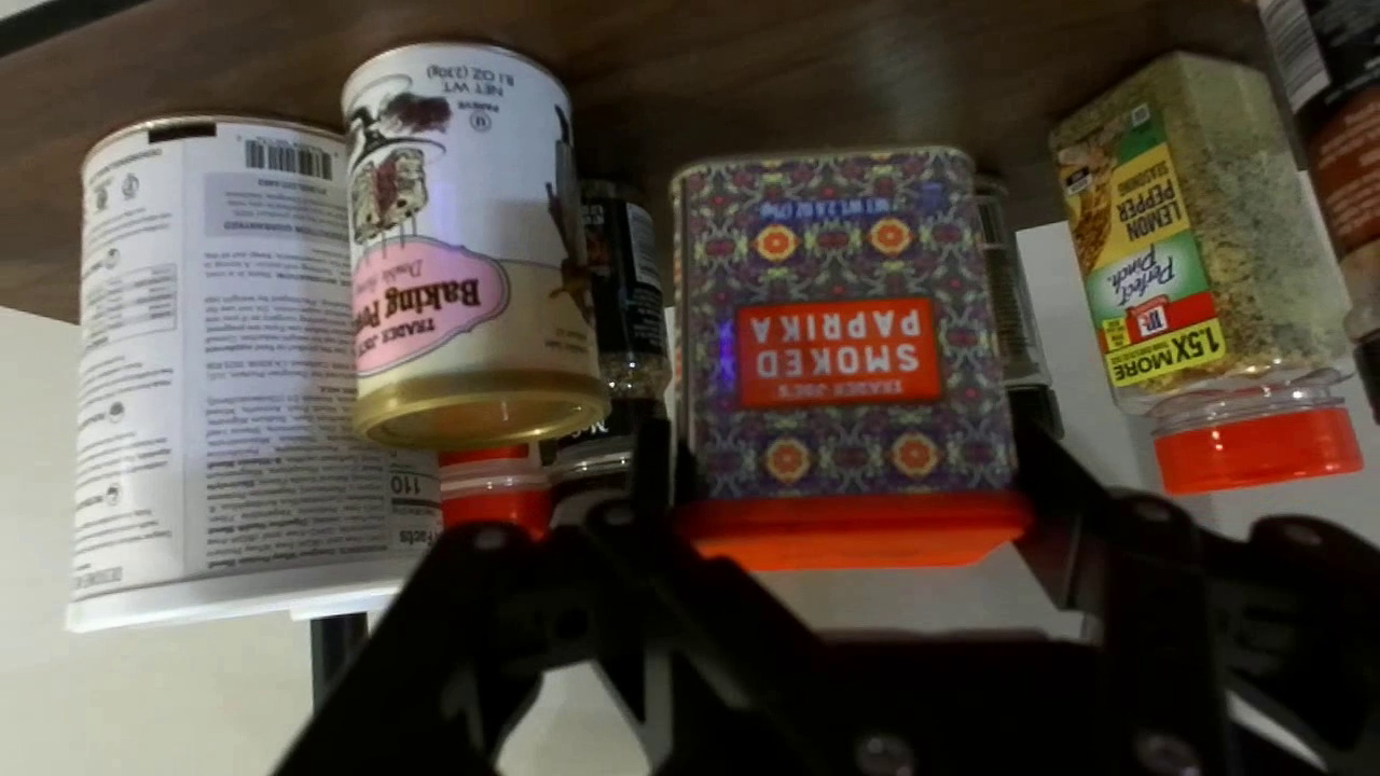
Operator: Suppose the orange-red lid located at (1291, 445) gets packed so it sits right over the barcoded jar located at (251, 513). In the photo, does the orange-red lid move right or left?
Robot: Left
Operator: To reach the orange-red lid from the image centre, should the gripper move towards or away from the image's left edge?
Robot: Away from
Operator: To keep the barcoded jar in the shot while discarding one half, left or right, which half goes?
Robot: Right
